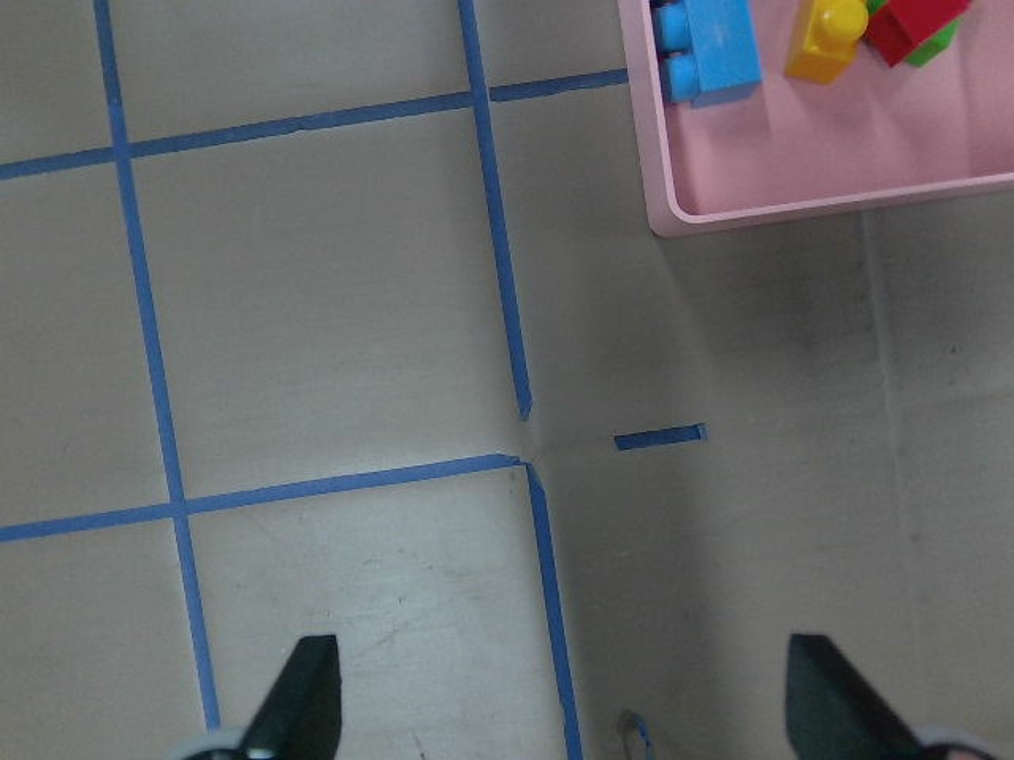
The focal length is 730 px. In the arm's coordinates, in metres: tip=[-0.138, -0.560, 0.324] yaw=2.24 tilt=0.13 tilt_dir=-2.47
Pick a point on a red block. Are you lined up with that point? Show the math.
Red block: at (892, 30)
Where the gripper would land: (535, 476)
Gap right in the image: about 0.215 m
Gap up in the image: about 0.264 m
Image right, in the arm's axes = (cos(yaw), sin(yaw)) = (cos(2.24), sin(2.24)) = (-0.620, 0.784)
Image up, in the arm's axes = (-sin(yaw), cos(yaw)) = (-0.784, -0.620)
Move = gap right * image right + gap up * image up = 0.215 * (-0.620, 0.784) + 0.264 * (-0.784, -0.620) = (-0.340, 0.005) m
Target = tip + move = (-0.138, -0.560) + (-0.340, 0.005) = (-0.478, -0.555) m
Distance to move = sqrt((-0.340)^2 + 0.005^2) = 0.340 m
Lined up (within 0.02 m)? 0.340 >= 0.02, so no
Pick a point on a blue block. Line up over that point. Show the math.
Blue block: at (713, 70)
Where the gripper would land: (535, 476)
Gap right in the image: about 0.113 m
Gap up in the image: about 0.247 m
Image right, in the arm's axes = (cos(yaw), sin(yaw)) = (cos(2.24), sin(2.24)) = (-0.620, 0.784)
Image up, in the arm's axes = (-sin(yaw), cos(yaw)) = (-0.784, -0.620)
Move = gap right * image right + gap up * image up = 0.113 * (-0.620, 0.784) + 0.247 * (-0.784, -0.620) = (-0.264, -0.065) m
Target = tip + move = (-0.138, -0.560) + (-0.264, -0.065) = (-0.402, -0.625) m
Distance to move = sqrt((-0.264)^2 + (-0.065)^2) = 0.272 m
Lined up already (within 0.02 m)? 0.272 >= 0.02, so no
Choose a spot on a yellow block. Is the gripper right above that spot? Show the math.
Yellow block: at (829, 24)
Where the gripper would land: (535, 476)
Gap right in the image: about 0.174 m
Gap up in the image: about 0.264 m
Image right, in the arm's axes = (cos(yaw), sin(yaw)) = (cos(2.24), sin(2.24)) = (-0.620, 0.784)
Image up, in the arm's axes = (-sin(yaw), cos(yaw)) = (-0.784, -0.620)
Move = gap right * image right + gap up * image up = 0.174 * (-0.620, 0.784) + 0.264 * (-0.784, -0.620) = (-0.315, -0.027) m
Target = tip + move = (-0.138, -0.560) + (-0.315, -0.027) = (-0.453, -0.587) m
Distance to move = sqrt((-0.315)^2 + (-0.027)^2) = 0.316 m
Lined up (within 0.02 m)? 0.316 >= 0.02, so no
